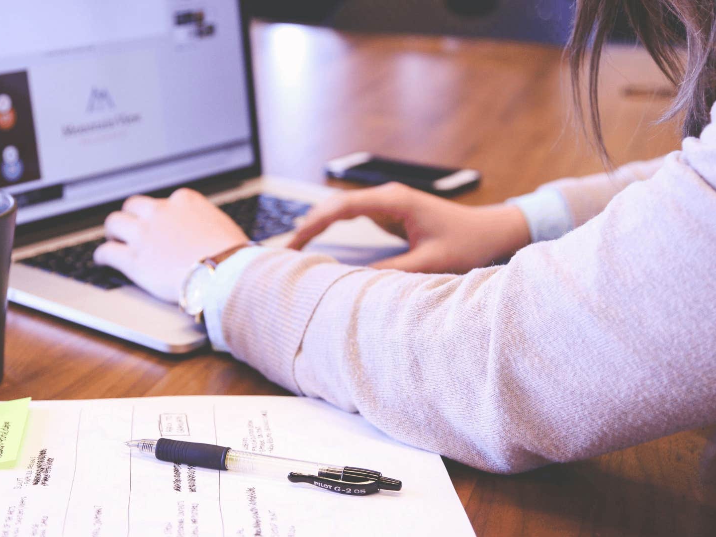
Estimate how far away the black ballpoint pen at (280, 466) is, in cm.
47.6
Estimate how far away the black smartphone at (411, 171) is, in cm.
114.2
